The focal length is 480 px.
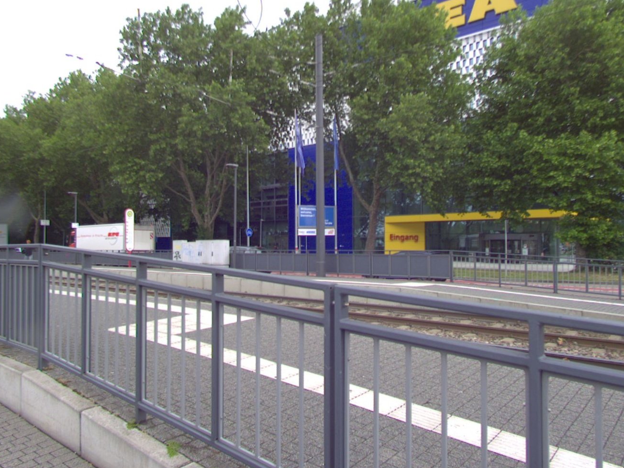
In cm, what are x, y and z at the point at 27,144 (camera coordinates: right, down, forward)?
(-2758, -841, 4492)

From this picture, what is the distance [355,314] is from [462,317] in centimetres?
229

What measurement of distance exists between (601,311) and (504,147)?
22390 mm

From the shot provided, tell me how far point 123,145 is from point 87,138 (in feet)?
13.5

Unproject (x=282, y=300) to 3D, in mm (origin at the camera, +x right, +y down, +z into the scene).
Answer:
(-860, 1835, 13573)

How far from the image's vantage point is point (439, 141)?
30565 mm

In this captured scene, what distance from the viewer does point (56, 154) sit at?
140 ft

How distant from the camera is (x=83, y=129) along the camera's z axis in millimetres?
41987

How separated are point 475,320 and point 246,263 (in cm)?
1210

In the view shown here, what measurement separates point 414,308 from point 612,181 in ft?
67.5

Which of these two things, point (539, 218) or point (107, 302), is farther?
point (539, 218)

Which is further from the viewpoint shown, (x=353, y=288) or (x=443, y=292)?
(x=353, y=288)

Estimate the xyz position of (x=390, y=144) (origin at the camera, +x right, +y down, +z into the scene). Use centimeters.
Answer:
(539, -600, 3336)

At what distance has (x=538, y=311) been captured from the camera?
10.2m

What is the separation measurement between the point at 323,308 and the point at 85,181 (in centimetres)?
5127

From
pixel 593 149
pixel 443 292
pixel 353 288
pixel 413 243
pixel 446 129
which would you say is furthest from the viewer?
pixel 413 243

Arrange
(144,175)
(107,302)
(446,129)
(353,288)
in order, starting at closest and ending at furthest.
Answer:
(107,302) < (353,288) < (446,129) < (144,175)

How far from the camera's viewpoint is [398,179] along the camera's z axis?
121ft

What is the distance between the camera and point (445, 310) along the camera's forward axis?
37.1ft

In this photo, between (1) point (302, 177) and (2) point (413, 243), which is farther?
(2) point (413, 243)

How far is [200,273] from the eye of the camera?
20217 millimetres

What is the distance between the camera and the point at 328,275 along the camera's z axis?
17.5 m

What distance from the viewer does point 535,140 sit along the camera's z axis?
1065 inches
